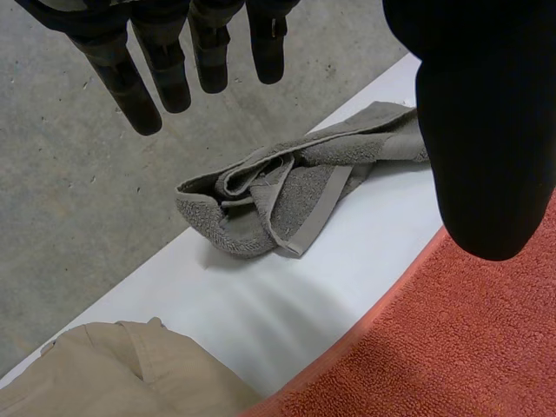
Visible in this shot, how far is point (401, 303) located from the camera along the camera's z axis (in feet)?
0.748

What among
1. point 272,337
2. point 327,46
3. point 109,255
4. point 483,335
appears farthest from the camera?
point 327,46

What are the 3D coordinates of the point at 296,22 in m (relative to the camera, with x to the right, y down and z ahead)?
(0.032, -0.341, 0.610)

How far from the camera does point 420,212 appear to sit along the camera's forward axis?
1.025 ft

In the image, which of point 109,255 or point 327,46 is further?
point 327,46

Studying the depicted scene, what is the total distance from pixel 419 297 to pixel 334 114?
507 mm

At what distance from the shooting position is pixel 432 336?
199 millimetres

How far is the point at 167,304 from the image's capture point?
0.401m

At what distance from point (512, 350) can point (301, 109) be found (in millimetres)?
549

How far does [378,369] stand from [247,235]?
0.193 meters

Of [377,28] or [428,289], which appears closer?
[428,289]

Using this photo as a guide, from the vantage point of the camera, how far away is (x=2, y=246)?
465 millimetres

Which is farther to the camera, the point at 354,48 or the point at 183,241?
the point at 354,48

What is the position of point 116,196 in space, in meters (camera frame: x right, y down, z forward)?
(-0.249, -0.022, 0.522)

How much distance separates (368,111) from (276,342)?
0.402 m

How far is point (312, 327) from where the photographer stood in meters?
0.262

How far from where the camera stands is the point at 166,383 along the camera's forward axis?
232 mm

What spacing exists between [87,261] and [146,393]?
382 millimetres

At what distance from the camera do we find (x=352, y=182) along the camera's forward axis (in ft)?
1.245

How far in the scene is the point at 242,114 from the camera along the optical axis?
594 mm

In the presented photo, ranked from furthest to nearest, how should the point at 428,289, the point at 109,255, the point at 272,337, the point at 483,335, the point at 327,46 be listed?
the point at 327,46
the point at 109,255
the point at 272,337
the point at 428,289
the point at 483,335

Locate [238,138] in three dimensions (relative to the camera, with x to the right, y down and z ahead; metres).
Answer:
(-0.071, -0.128, 0.597)

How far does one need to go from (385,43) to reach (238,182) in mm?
526
